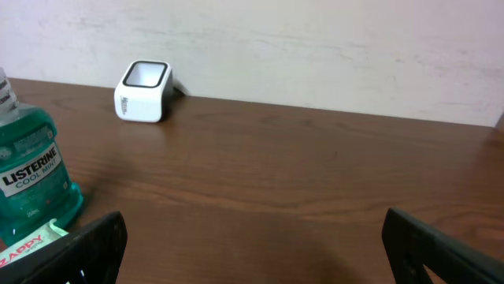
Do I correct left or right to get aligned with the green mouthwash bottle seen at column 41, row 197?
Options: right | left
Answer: left
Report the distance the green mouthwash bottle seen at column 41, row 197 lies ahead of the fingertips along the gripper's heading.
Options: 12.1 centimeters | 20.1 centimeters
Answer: 12.1 centimeters
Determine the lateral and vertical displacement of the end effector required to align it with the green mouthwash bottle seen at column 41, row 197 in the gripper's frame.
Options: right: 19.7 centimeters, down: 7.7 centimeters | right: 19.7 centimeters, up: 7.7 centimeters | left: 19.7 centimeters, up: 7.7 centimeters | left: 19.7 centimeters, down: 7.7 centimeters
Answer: left: 19.7 centimeters, down: 7.7 centimeters
